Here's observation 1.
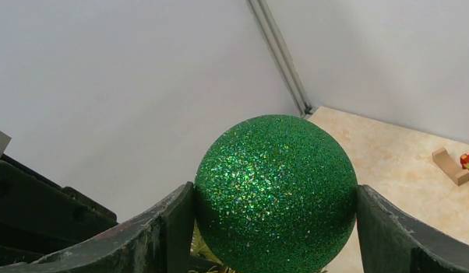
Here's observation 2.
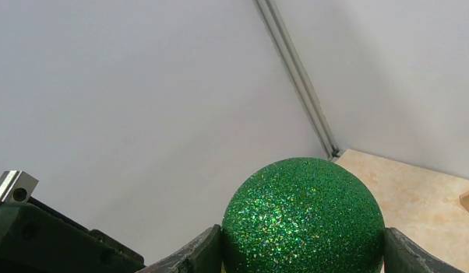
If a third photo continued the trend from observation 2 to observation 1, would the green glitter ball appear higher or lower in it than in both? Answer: Higher.
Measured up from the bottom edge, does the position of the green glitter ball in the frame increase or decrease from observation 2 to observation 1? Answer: Increase.
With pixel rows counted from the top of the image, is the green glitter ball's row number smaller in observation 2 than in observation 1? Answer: No.
